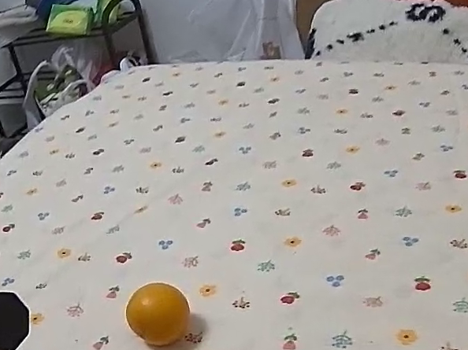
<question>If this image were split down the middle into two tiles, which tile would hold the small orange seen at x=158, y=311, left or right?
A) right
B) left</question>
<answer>B)</answer>
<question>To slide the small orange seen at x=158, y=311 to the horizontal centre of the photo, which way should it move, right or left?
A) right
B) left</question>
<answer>A)</answer>
